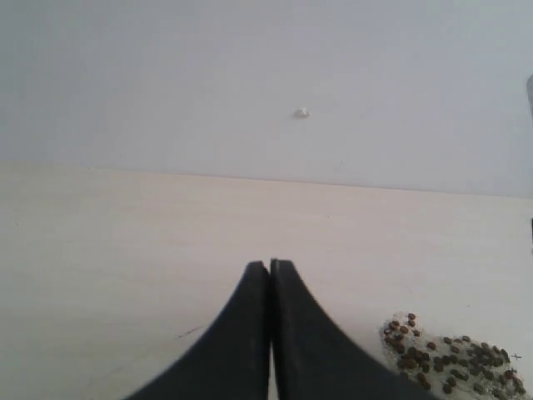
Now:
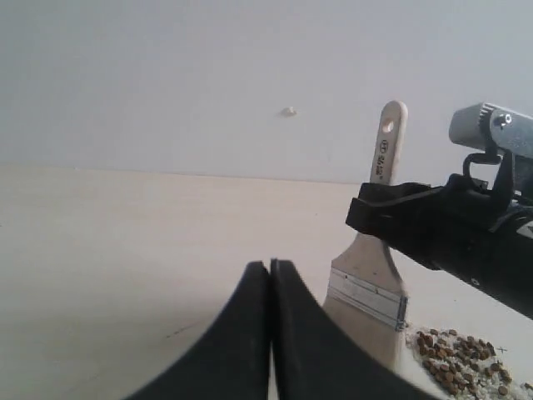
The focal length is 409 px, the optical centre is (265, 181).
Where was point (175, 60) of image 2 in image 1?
[188, 62]
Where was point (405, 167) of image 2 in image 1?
[418, 168]
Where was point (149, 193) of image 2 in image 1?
[161, 194]
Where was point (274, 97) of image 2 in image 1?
[286, 100]
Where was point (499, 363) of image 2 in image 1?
[513, 371]
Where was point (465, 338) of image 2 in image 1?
[479, 345]
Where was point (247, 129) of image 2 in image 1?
[259, 131]
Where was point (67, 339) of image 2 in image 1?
[80, 338]
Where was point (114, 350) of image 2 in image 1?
[125, 349]
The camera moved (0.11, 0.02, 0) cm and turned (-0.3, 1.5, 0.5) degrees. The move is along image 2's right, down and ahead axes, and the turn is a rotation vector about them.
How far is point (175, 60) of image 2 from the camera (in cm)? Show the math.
In image 1: (188, 62)
Lens distortion: small
Without the rotation = (188, 62) rotated by (0.3, -1.5, -0.5) degrees = (176, 60)
Shift in x = 176 − 175 = 1 px, too small to triangulate
Depth ≈ 63.8 cm
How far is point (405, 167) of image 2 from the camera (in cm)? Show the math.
In image 1: (418, 168)
Lens distortion: small
Without the rotation = (418, 168) rotated by (0.3, -1.5, -0.5) degrees = (406, 165)
Shift in y = 165 − 167 = -2 px, too small to triangulate
Depth ≈ 77.9 cm
